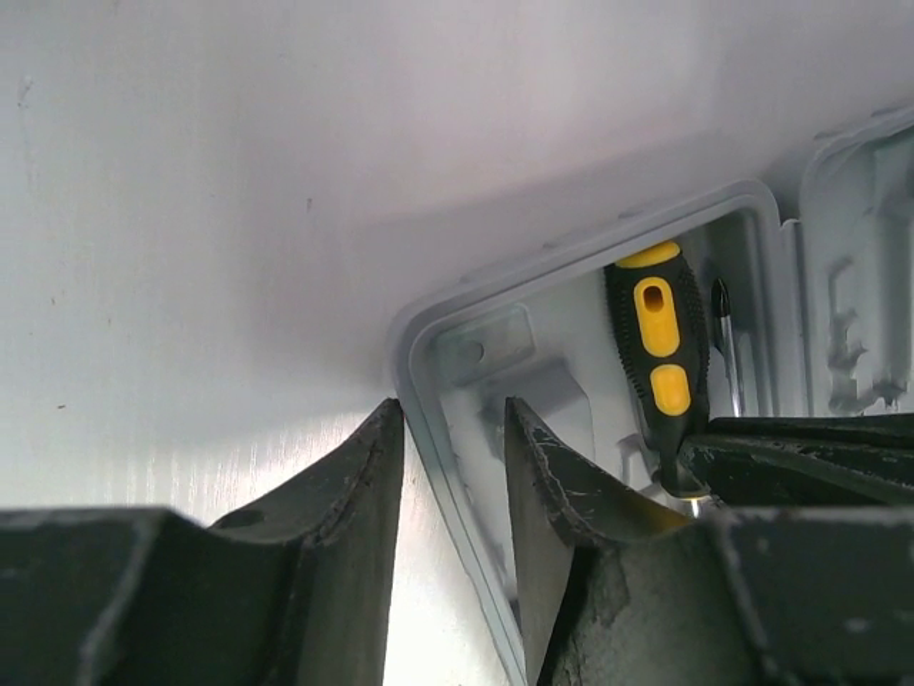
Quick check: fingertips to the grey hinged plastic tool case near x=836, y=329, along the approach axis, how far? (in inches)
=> Roughly 2.2 inches.
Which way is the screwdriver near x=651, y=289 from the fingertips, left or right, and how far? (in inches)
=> Right: 2.2 inches.
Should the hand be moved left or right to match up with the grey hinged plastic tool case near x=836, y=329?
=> Right.
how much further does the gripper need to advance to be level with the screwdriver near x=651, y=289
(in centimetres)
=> Roughly 3.1 centimetres.
